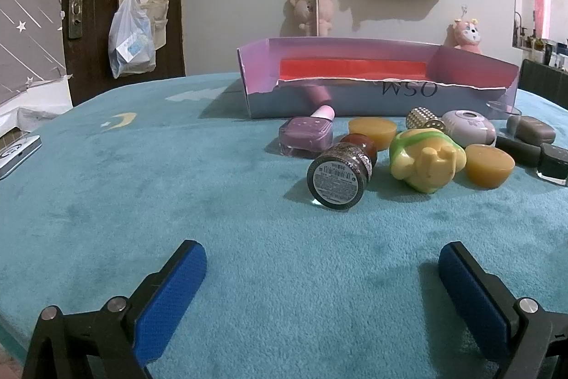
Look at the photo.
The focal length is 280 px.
Q: Does the round jar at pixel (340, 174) have a width smaller than 7 cm?
(A) No
(B) Yes
A: B
Q: To move the purple nail polish bottle at pixel (304, 137) onto the spot where the round jar at pixel (340, 174) is, which way and how far in camera left/right, up/down and forward/back?
(A) left: 2.1 cm, down: 2.4 cm and back: 5.5 cm
(B) left: 2.1 cm, up: 2.4 cm and back: 5.5 cm
(C) right: 2.1 cm, down: 2.4 cm and back: 5.5 cm
(D) right: 2.1 cm, up: 2.4 cm and back: 5.5 cm
A: C
